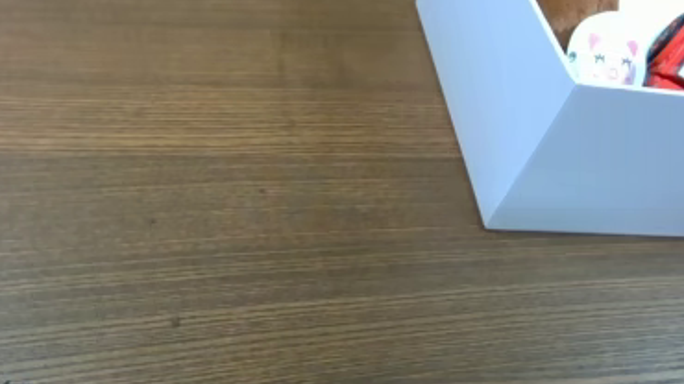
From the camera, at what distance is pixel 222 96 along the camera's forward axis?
0.314 m

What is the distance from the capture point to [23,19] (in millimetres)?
325

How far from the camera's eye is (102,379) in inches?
8.17

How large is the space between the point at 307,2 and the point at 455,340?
240mm

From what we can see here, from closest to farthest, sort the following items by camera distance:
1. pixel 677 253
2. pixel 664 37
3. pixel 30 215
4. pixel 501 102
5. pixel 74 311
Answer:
pixel 74 311 → pixel 30 215 → pixel 501 102 → pixel 677 253 → pixel 664 37

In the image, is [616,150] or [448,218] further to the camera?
[448,218]

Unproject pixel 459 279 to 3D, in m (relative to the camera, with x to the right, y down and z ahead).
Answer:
(0.052, 0.039, 0.265)

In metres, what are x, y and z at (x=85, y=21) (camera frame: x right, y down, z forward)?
(-0.143, -0.096, 0.333)

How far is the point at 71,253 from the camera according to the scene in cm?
23.7

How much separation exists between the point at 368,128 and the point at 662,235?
0.526 ft

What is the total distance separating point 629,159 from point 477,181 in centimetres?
6.9

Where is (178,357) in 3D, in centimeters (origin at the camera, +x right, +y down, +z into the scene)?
(-6.0, 6.1, 21.8)

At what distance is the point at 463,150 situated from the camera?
0.317m

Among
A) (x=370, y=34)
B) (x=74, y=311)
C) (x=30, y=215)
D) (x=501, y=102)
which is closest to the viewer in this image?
(x=74, y=311)

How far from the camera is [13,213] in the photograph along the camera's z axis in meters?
0.244

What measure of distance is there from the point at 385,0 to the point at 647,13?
15.9 cm

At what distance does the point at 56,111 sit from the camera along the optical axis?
0.285 metres

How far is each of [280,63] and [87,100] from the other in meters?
0.105

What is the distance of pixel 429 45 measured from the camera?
0.376 meters

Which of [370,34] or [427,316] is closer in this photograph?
[427,316]

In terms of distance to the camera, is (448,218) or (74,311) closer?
(74,311)

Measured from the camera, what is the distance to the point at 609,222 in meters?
0.294

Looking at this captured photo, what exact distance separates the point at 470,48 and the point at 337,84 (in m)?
0.074
